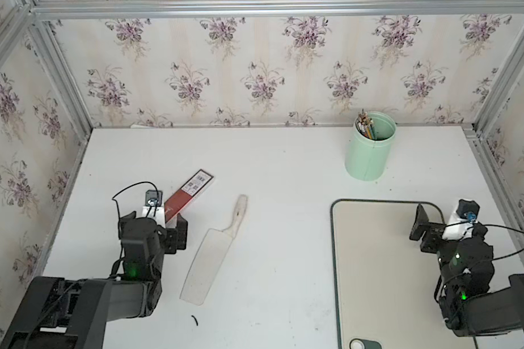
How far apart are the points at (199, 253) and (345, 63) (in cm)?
62.6
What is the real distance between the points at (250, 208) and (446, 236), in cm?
45.9
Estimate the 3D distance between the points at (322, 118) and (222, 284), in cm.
58.1
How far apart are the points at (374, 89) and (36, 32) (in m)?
0.88
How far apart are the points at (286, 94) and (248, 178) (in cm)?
27.4
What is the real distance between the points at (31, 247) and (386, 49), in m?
1.02
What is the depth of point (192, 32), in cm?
104.7
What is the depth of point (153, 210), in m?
0.81
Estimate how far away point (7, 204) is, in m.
0.91
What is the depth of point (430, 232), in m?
0.82
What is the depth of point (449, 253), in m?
0.79
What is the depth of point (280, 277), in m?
0.93
